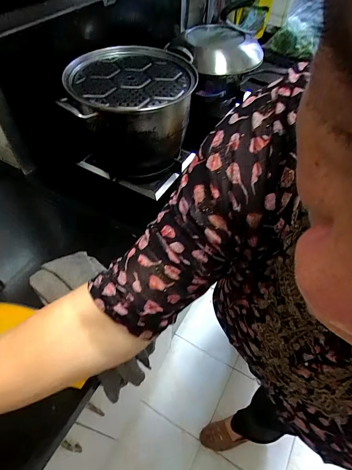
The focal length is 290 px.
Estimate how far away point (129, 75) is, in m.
0.655
